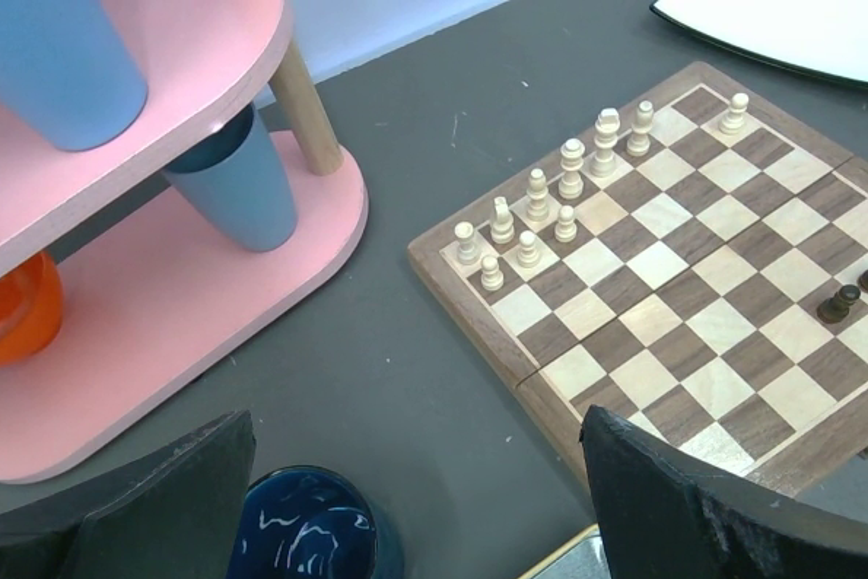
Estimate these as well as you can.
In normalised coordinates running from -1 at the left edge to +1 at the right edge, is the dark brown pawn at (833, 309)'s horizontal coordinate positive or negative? positive
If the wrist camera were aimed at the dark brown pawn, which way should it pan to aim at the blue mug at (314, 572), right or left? left
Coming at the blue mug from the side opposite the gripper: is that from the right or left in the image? left
